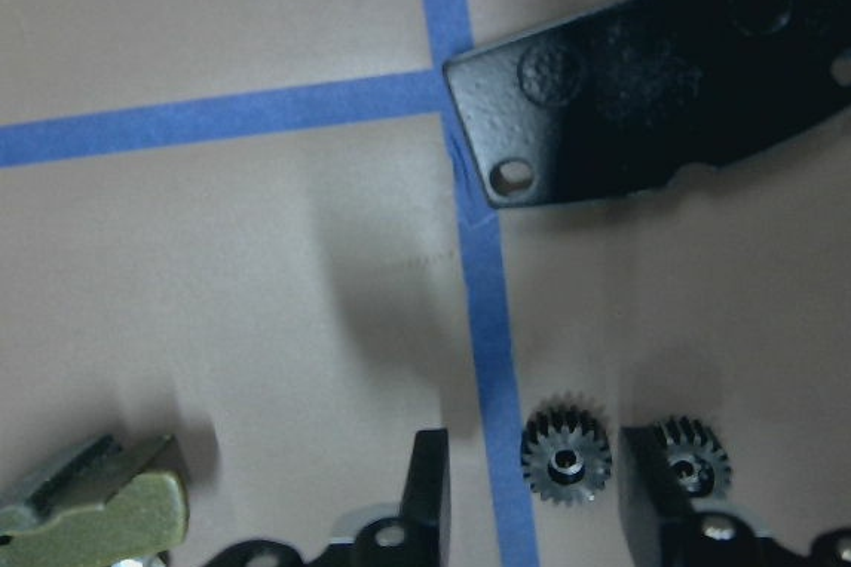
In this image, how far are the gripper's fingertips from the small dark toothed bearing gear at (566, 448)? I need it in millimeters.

13

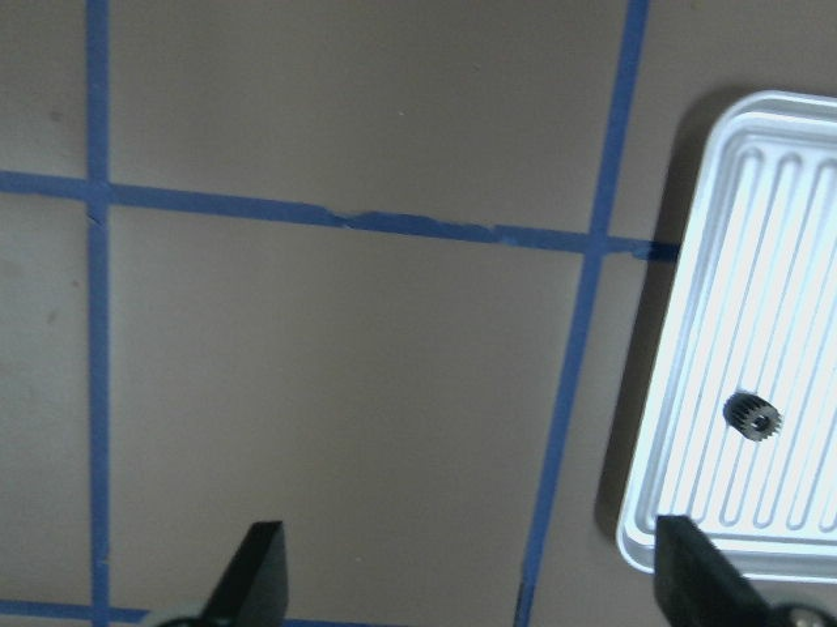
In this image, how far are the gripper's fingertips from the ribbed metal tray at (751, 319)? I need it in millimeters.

229

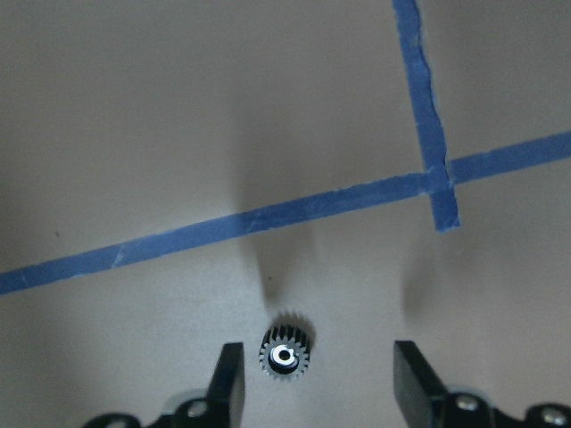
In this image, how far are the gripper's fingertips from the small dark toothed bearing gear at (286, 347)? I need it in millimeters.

22

